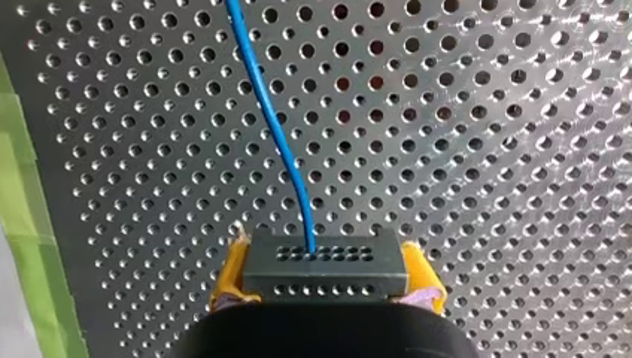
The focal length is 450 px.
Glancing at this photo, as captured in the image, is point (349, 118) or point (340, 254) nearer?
point (340, 254)

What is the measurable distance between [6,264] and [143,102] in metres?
0.192

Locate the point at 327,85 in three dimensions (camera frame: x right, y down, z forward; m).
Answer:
(0.006, -0.064, 0.271)

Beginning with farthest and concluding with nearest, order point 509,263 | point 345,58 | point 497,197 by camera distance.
point 509,263
point 497,197
point 345,58

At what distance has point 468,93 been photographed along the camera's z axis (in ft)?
0.870

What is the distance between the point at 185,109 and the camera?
0.938ft

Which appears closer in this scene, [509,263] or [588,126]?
[588,126]

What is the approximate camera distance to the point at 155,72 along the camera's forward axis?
0.912 ft

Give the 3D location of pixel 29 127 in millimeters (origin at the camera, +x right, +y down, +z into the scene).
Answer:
(-194, -43, 303)

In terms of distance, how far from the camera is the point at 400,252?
0.117 m

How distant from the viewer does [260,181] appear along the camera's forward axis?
30.5cm

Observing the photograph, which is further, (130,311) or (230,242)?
(130,311)

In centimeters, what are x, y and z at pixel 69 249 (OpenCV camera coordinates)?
(-18.9, 4.4, 34.3)

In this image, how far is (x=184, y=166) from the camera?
1.003 feet

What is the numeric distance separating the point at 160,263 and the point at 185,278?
0.022 m

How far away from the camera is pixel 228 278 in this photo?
11.7 centimetres

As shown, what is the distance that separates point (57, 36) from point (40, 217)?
13.5cm

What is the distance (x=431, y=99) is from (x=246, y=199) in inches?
5.42

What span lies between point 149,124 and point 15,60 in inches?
3.58

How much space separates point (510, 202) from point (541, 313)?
96 mm

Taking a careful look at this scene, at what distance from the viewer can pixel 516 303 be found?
1.072 ft

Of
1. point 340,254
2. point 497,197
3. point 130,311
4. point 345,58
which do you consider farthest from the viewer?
point 130,311

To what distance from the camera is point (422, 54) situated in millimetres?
258
